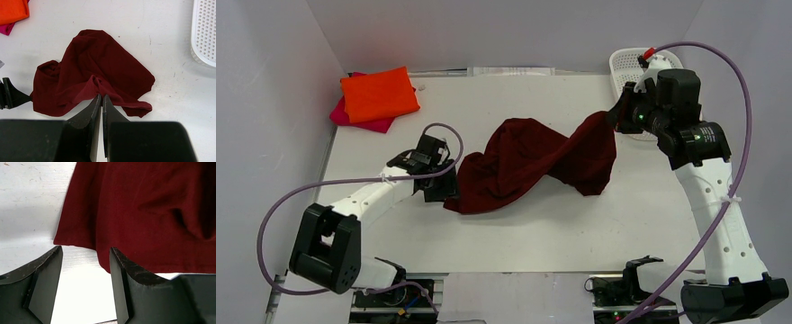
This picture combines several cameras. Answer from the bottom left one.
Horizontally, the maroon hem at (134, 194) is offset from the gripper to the right.
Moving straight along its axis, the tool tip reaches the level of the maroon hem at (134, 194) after 4.6 cm.
